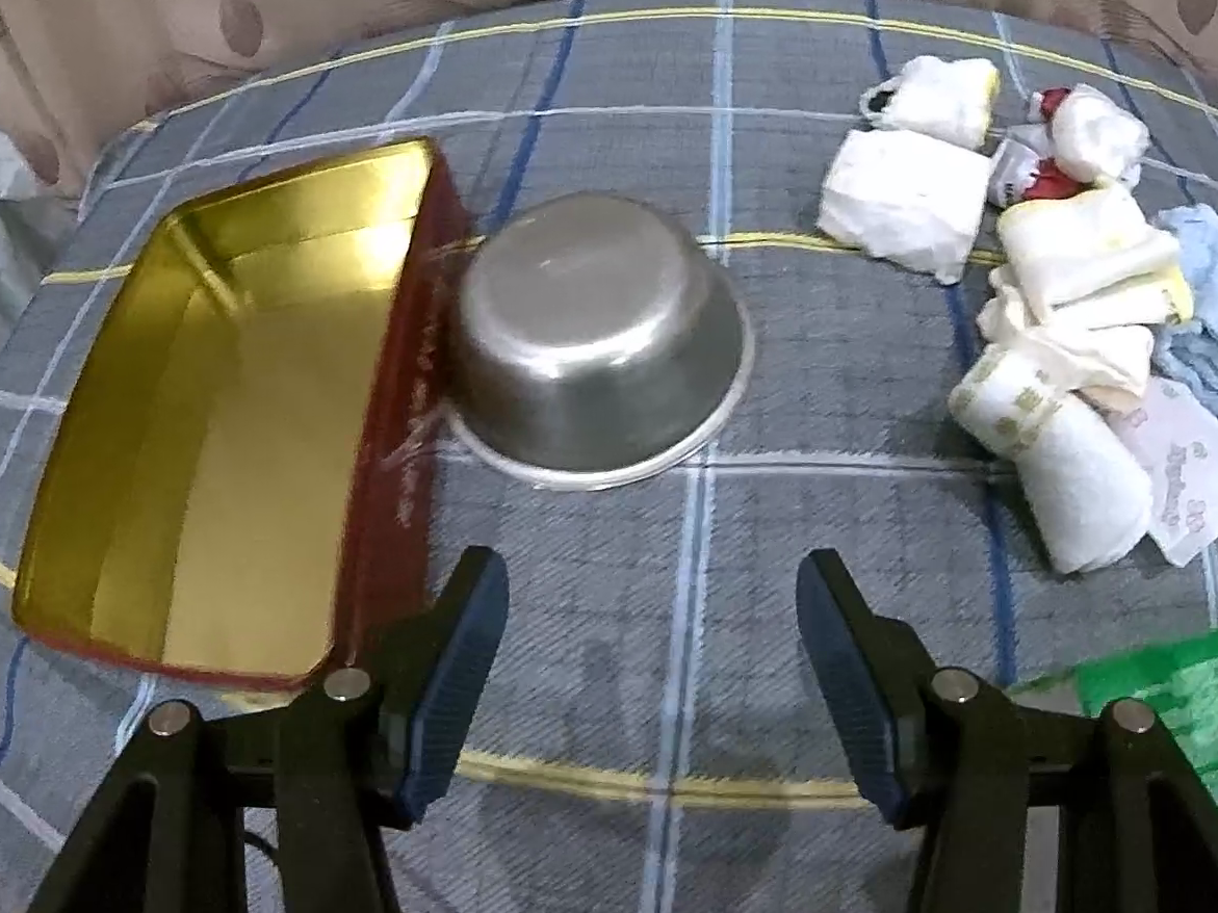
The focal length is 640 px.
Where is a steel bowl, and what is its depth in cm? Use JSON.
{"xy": [599, 342], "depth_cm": 20.1}
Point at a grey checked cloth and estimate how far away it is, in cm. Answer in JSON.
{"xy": [651, 840], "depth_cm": 14.8}
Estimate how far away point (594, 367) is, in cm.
20.0
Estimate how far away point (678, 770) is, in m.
0.16
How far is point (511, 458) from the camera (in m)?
0.22
